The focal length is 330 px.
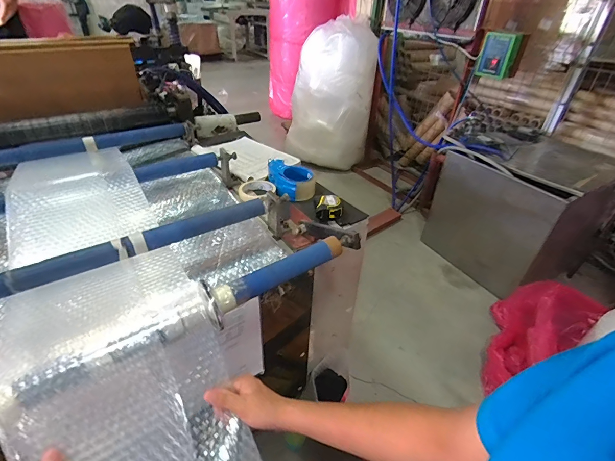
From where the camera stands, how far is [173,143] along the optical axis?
1.098 meters

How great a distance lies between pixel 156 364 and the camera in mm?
398

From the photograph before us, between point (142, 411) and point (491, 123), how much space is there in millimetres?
2285

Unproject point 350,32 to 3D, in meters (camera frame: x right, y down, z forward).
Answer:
(0.283, -1.313, 2.162)

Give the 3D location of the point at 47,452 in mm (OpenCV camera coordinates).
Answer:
(-280, 239, 351)

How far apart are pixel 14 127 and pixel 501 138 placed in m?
1.960

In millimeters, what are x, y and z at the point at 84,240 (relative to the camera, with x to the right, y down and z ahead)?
(-394, 18, 574)

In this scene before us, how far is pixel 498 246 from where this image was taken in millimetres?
1645

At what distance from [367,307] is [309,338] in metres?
0.683

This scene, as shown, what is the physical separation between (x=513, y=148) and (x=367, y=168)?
1.221 m

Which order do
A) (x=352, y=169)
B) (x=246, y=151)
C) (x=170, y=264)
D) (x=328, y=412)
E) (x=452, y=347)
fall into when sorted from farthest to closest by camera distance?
(x=352, y=169), (x=452, y=347), (x=246, y=151), (x=170, y=264), (x=328, y=412)

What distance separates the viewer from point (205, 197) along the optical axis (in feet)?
2.703

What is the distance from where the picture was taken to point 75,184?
687 mm

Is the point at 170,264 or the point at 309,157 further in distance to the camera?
the point at 309,157

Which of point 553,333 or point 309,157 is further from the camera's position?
point 309,157

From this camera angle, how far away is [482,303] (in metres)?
1.536

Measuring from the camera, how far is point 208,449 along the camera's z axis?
417 millimetres

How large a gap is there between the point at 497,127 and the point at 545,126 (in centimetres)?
24.8

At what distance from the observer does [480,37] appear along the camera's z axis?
1.579 meters

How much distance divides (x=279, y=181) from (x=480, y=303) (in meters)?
1.221

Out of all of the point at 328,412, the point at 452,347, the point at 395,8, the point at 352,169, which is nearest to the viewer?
the point at 328,412

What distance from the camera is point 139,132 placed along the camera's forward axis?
964mm

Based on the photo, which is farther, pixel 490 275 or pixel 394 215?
pixel 394 215
